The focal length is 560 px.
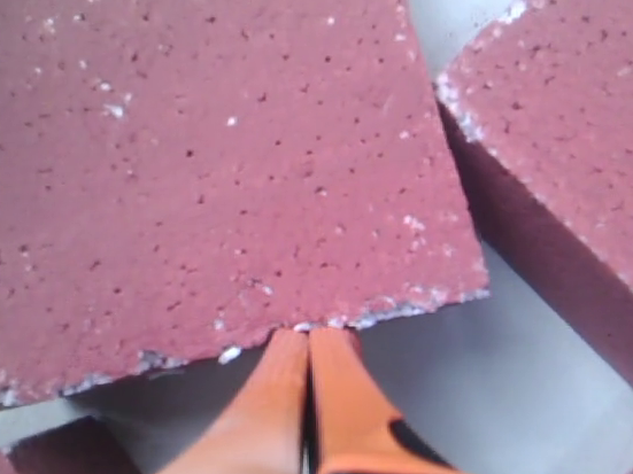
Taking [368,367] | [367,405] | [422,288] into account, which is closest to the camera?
[367,405]

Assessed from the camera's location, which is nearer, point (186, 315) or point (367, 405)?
point (367, 405)

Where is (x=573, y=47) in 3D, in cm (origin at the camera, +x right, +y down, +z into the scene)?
(6.3, -4.6, 13.8)

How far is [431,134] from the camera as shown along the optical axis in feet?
0.43

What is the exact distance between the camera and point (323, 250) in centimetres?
12.8

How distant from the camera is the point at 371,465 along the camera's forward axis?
0.07 meters

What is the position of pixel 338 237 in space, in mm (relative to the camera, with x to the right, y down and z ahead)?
(5, 0, 129)

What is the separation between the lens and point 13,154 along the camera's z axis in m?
0.14

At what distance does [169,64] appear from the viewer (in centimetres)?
14.1

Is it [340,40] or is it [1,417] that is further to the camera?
[1,417]

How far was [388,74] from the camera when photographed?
0.443 ft

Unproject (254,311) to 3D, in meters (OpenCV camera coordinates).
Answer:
(-0.014, 0.017, 0.126)

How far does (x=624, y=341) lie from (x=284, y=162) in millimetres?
98

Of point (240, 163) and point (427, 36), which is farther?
point (427, 36)

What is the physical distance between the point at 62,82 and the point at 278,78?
5.5cm

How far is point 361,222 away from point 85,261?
6.5cm

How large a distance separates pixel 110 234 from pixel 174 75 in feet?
0.14

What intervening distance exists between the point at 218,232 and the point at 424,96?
0.190ft

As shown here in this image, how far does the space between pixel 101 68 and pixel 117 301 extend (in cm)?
5.9

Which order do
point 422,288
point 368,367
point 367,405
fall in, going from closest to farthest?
point 367,405
point 422,288
point 368,367

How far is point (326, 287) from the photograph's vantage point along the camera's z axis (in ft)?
0.41

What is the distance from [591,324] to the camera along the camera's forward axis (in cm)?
15.7

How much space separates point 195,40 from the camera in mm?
141
